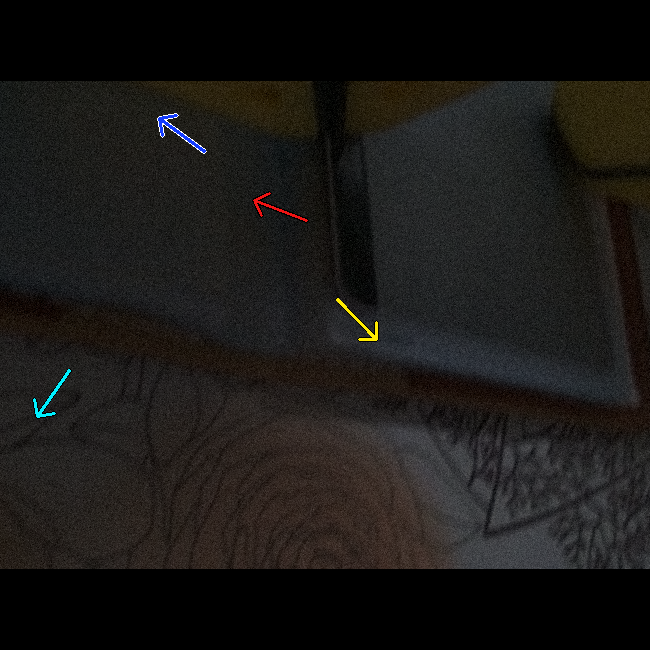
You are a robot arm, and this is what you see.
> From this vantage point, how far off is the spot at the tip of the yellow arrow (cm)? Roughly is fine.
about 9 cm
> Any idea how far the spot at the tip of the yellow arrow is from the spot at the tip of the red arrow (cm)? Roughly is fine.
about 2 cm
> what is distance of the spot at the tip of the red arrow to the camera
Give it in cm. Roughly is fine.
about 9 cm
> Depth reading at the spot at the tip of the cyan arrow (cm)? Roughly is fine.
about 7 cm
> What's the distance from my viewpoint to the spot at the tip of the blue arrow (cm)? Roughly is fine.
about 8 cm
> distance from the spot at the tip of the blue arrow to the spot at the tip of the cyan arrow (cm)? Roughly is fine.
about 4 cm
